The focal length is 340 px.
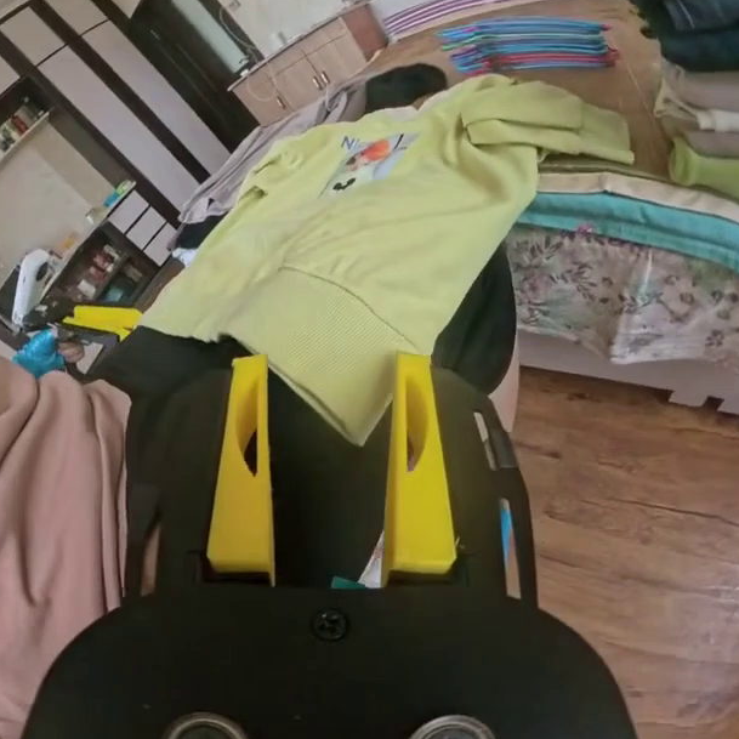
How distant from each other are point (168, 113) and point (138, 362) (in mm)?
4409

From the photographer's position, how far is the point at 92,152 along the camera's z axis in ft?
8.293

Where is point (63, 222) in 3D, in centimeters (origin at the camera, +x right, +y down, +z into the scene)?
(-353.3, -172.2, 269.1)

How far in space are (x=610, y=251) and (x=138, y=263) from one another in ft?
14.021

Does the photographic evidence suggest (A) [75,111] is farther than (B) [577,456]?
Yes

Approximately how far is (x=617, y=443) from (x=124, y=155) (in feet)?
15.257

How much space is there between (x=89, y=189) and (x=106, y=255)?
0.868 m

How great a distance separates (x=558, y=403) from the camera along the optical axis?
905mm

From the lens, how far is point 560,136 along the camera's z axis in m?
0.373

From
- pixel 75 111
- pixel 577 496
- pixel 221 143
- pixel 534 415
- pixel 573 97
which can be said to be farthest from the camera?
pixel 221 143

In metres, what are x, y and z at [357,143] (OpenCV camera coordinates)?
(-0.015, -0.465, 0.611)

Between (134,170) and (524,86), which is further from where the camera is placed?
(134,170)

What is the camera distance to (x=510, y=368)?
17.62 inches

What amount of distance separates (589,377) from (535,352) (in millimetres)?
214

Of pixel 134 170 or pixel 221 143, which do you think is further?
pixel 221 143

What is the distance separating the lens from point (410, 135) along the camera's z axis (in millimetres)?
554

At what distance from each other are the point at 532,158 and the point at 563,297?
0.255 m

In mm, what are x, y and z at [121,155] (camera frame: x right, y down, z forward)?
(-2699, -2394, 2662)

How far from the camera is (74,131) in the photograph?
223.9 centimetres

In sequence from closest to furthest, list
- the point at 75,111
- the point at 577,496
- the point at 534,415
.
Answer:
the point at 577,496 < the point at 534,415 < the point at 75,111

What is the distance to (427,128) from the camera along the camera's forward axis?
54.2 cm

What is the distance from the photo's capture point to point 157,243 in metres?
3.294

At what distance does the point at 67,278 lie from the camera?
9.281ft
